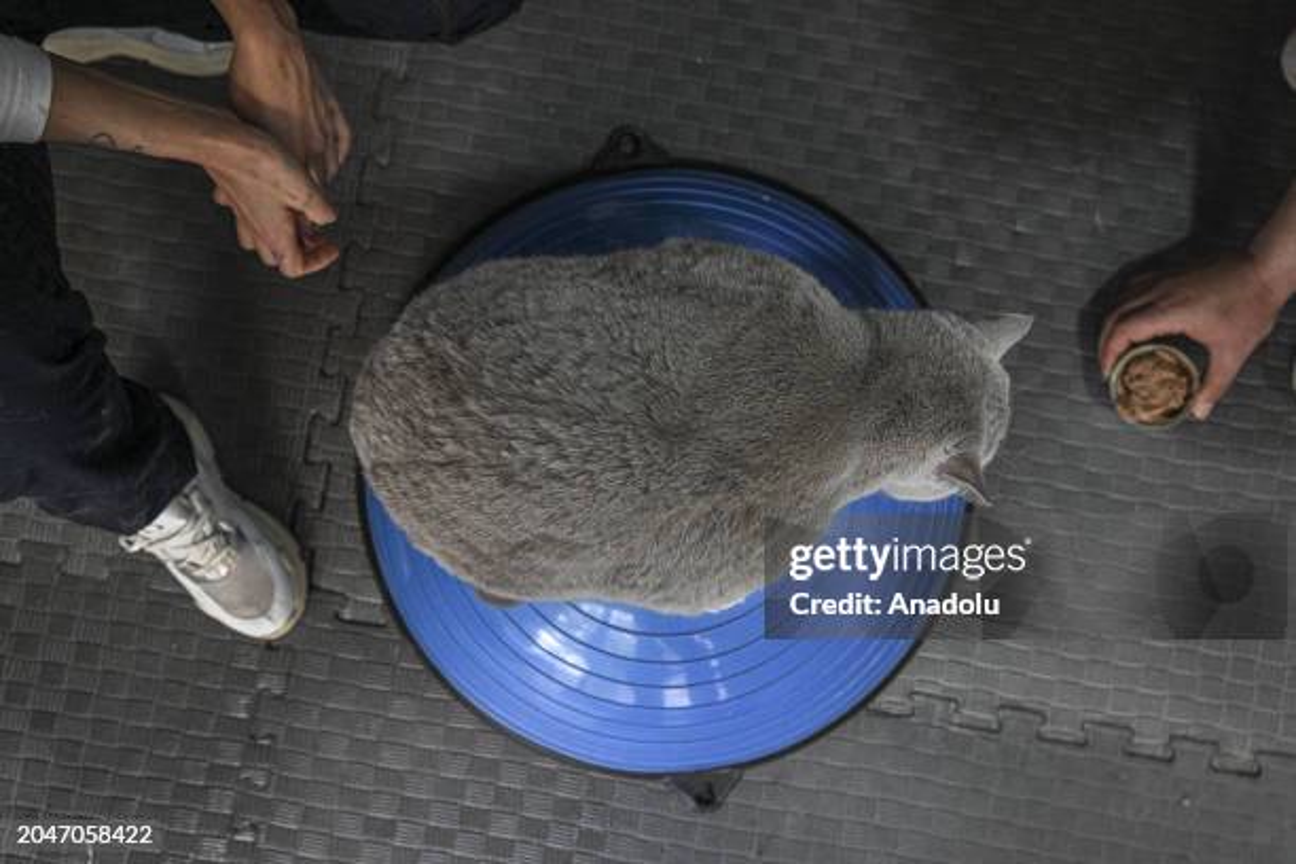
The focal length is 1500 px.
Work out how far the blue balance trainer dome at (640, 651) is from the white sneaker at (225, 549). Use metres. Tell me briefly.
Just about 0.39 m.
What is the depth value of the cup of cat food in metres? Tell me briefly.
1.46 m from the camera.
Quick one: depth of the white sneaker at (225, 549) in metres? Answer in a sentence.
I'd say 1.36 m.
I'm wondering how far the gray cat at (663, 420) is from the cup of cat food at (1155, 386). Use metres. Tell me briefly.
About 0.58 m.
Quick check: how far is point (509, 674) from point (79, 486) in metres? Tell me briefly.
About 0.43 m, straight-line.
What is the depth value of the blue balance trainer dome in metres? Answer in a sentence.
I'd say 1.41 m.
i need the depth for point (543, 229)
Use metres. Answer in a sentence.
It's roughly 1.45 m from the lens.
